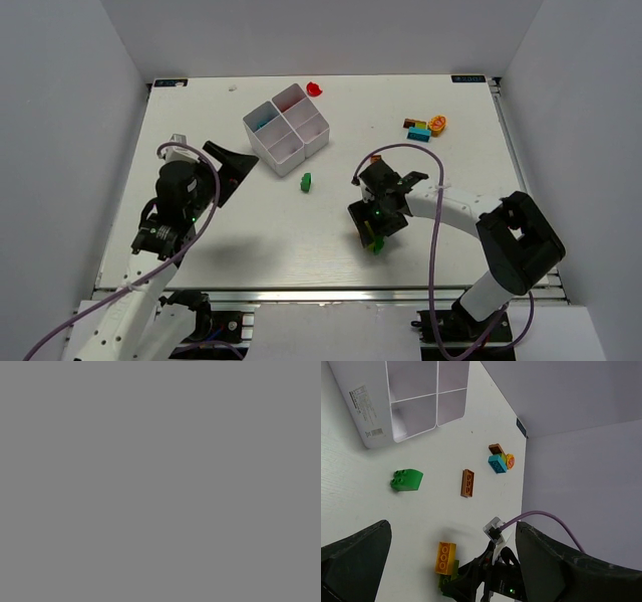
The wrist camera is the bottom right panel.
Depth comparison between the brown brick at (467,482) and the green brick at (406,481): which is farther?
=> the brown brick
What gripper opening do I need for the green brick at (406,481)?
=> ~36 millimetres
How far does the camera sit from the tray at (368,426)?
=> ~314 millimetres
